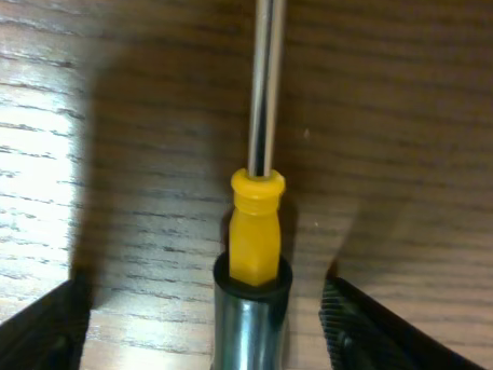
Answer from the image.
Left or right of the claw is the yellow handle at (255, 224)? right
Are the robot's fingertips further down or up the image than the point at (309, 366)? up
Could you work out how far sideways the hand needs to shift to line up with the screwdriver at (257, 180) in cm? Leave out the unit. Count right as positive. +1.1
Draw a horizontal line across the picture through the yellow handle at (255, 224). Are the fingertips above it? no
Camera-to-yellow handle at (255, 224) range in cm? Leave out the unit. 7.1
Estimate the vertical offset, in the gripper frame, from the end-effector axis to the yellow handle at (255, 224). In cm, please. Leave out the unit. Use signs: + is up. +3.3
